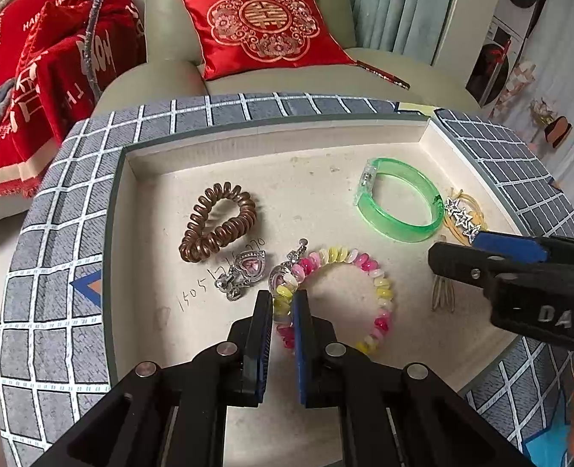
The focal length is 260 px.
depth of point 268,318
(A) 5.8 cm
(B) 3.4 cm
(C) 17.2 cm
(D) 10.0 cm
D
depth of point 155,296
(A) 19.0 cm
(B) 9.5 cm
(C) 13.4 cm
C
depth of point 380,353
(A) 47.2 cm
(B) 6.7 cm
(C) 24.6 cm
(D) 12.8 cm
D
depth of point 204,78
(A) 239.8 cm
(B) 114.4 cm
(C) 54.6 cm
C
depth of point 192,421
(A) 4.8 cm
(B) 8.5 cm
A
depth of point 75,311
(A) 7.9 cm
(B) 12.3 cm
B
